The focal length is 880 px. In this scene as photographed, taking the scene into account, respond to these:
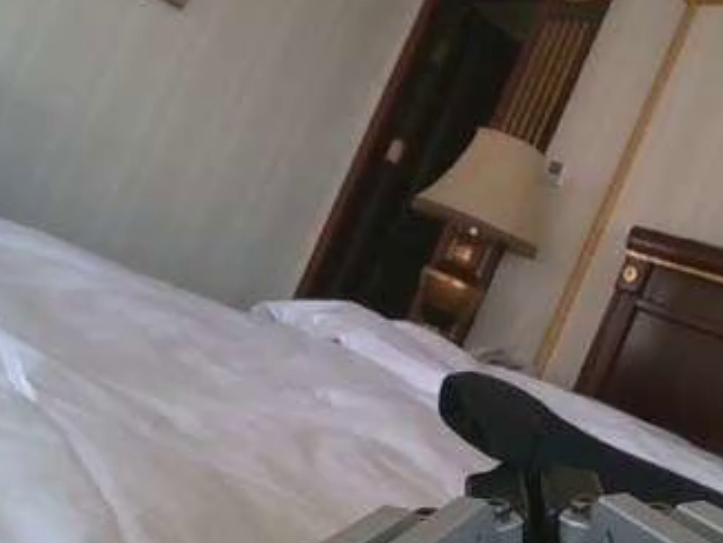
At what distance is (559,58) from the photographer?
3077 mm

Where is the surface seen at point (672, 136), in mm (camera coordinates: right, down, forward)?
(948, -411, 2577)

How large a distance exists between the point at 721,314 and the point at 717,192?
39.0cm

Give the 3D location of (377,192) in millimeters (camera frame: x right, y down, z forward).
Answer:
(80, -349, 3924)

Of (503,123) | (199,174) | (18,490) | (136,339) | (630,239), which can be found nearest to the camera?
(18,490)

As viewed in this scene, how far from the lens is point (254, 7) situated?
3620 mm

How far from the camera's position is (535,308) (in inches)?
110.08

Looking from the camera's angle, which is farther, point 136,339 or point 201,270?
point 201,270

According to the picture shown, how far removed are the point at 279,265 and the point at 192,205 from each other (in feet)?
1.569

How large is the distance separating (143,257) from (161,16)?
36.68 inches

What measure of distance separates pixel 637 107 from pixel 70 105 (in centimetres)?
203.5

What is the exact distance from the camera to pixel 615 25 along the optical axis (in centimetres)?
294.7

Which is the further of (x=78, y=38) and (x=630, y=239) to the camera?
(x=78, y=38)

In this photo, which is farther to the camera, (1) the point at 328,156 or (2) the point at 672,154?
(1) the point at 328,156

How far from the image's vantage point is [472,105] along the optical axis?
3.865 metres

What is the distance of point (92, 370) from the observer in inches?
27.43

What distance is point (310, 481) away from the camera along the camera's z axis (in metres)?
0.647

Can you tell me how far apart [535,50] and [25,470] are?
3.021 metres

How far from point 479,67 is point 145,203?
1.534 meters

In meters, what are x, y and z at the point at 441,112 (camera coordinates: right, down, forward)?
(0.368, -0.715, 3.946)

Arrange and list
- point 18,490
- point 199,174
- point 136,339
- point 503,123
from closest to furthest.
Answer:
1. point 18,490
2. point 136,339
3. point 503,123
4. point 199,174

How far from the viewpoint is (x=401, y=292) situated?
378.5 centimetres

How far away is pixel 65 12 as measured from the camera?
328.6 centimetres
